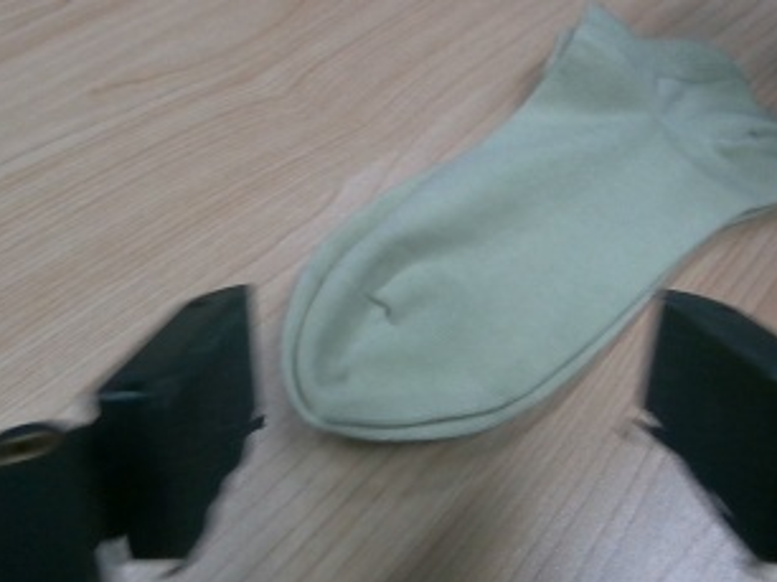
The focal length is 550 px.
1. Ignore everything else; how wide is the sock?
[A] 2.8 inches
[B] 0.9 inches
[C] 1.6 inches
[A] 2.8 inches
